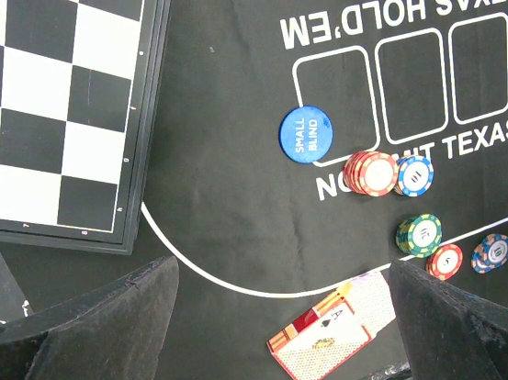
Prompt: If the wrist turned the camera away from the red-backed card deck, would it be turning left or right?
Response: left

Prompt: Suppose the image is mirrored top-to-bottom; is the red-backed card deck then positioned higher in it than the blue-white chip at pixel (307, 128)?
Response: yes

